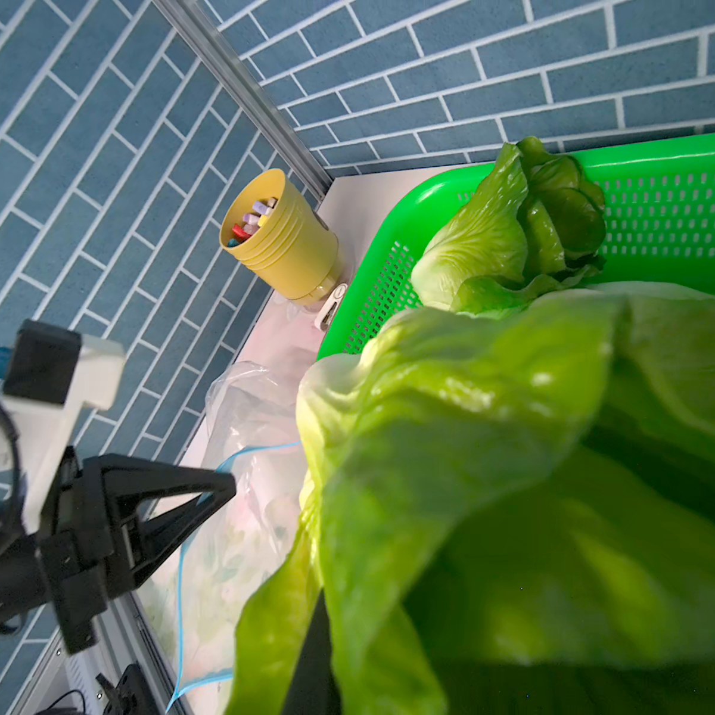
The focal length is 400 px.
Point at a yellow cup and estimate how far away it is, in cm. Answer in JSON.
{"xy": [291, 251], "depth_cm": 50.2}
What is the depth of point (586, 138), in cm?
44.0
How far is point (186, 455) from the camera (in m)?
0.662
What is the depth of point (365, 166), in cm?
67.8
